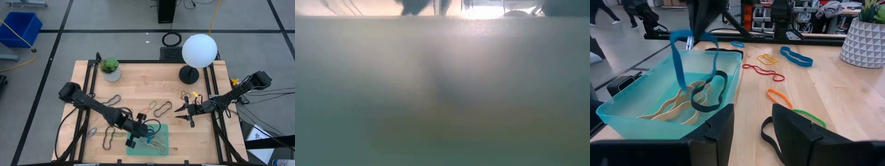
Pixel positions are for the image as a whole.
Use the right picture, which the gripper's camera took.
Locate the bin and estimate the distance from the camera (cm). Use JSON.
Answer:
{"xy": [645, 109], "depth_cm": 30.4}

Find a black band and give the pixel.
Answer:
(711,94)

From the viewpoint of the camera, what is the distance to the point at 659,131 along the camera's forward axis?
0.692 feet

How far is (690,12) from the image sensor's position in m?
0.258

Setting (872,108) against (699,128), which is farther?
(872,108)

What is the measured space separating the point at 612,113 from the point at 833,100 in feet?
1.383

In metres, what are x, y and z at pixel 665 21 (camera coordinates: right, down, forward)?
(-1.912, -1.661, 3.922)

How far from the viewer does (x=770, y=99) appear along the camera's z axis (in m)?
0.335

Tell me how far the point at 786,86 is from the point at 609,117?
1.134ft

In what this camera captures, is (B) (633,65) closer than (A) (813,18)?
No

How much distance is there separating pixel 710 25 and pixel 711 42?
402 mm

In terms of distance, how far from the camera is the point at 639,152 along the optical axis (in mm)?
35

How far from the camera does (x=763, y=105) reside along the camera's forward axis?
0.319 m

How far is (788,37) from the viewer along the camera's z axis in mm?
638

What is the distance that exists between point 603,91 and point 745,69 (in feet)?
6.613

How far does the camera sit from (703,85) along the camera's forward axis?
1.145 feet

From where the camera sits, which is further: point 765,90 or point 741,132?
point 765,90

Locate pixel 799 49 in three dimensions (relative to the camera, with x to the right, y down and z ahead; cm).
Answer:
(24.0, -13.4, 58.3)

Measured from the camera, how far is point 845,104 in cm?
31.8
